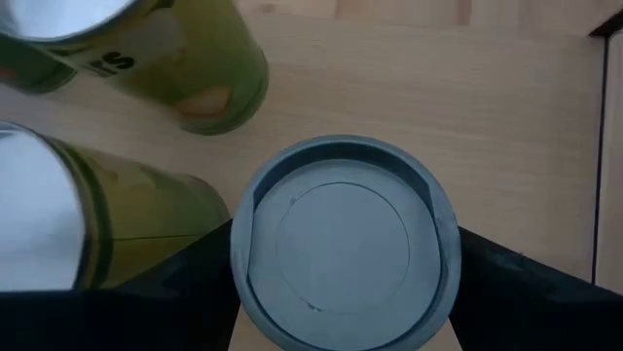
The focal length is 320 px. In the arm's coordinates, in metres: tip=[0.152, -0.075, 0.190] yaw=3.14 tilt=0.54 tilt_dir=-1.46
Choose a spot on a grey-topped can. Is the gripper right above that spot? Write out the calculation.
Grey-topped can: at (345, 253)
Where the gripper would land: (342, 233)
Offset right in the image ~ 0.000 m
Offset up in the image ~ -0.006 m
Image right, in the arm's axes = (cos(yaw), sin(yaw)) = (cos(3.14), sin(3.14)) = (-1.000, 0.002)
Image up, in the arm's axes = (-sin(yaw), cos(yaw)) = (-0.002, -1.000)
Move = offset right * image right + offset up * image up = 0.000 * (-1.000, 0.002) + (-0.006) * (-0.002, -1.000) = (0.000, 0.006) m
New position = tip + move = (0.152, -0.075) + (0.000, 0.006) = (0.152, -0.069) m
Distance to move = sqrt(0.000**2 + 0.006**2) = 0.006 m
Lined up (within 0.02 m)? 0.006 < 0.02, so yes
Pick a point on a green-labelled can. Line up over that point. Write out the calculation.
Green-labelled can: at (33, 73)
Where the gripper would land: (342, 233)
Offset right in the image ~ -0.177 m
Offset up in the image ~ 0.093 m
Image right, in the arm's axes = (cos(yaw), sin(yaw)) = (cos(3.14), sin(3.14)) = (-1.000, 0.002)
Image up, in the arm's axes = (-sin(yaw), cos(yaw)) = (-0.002, -1.000)
Move = offset right * image right + offset up * image up = -0.177 * (-1.000, 0.002) + 0.093 * (-0.002, -1.000) = (0.177, -0.093) m
New position = tip + move = (0.152, -0.075) + (0.177, -0.093) = (0.329, -0.168) m
Distance to move = sqrt(0.177**2 + (-0.093)**2) = 0.200 m
Lined up already (within 0.02 m)? 0.200 >= 0.02, so no
